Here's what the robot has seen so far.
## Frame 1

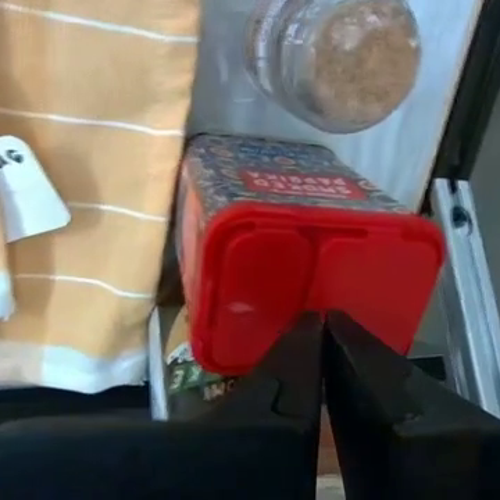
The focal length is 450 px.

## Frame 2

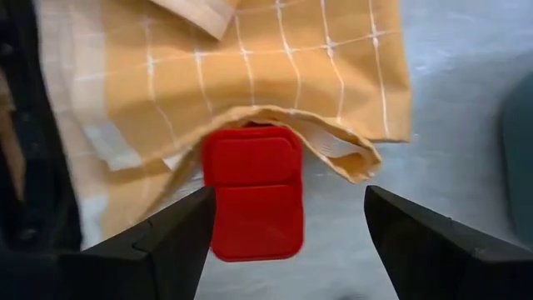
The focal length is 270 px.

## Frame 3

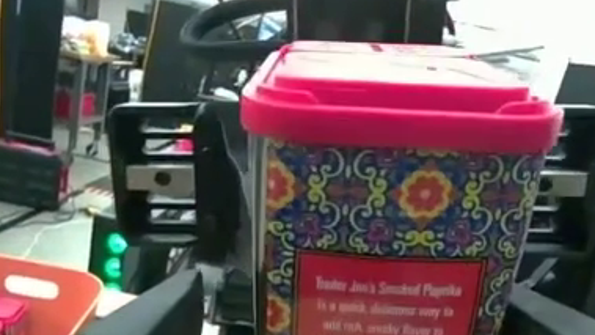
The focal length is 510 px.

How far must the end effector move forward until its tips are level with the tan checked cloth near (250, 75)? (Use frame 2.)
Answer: 89 mm
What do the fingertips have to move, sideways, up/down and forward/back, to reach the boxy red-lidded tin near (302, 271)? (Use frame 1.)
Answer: left by 6 mm, up by 14 mm, forward by 5 mm
